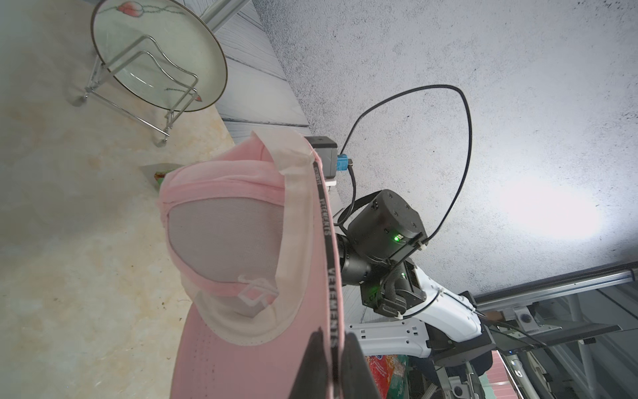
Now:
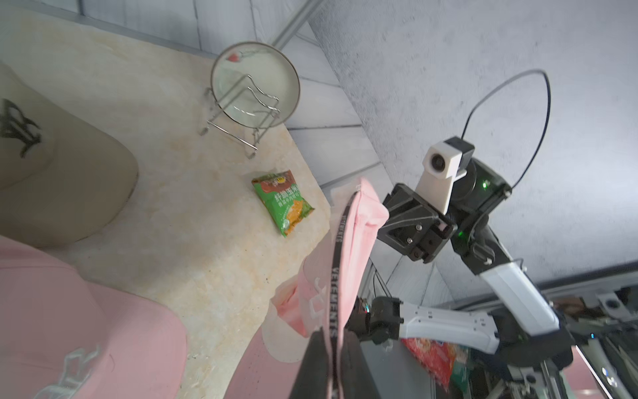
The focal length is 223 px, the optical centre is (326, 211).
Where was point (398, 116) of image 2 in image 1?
[346, 121]
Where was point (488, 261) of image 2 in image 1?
moved
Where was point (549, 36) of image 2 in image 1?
[486, 64]
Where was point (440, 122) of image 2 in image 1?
[386, 133]
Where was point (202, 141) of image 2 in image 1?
[76, 113]
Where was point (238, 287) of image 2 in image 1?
[109, 319]
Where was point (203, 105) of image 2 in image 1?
[86, 66]
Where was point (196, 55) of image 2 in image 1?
[86, 1]
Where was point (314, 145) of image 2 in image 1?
hidden
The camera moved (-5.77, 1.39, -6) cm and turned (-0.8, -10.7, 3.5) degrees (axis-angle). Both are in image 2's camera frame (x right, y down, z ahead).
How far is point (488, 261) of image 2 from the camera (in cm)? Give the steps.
In image 1: it moved, so can't triangulate
Depth ≈ 30.6 cm
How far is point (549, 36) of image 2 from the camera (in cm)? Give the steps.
In image 1: (486, 64)
Lens distortion: small, but non-square pixels can throw off triangulation
Depth ≈ 50.4 cm
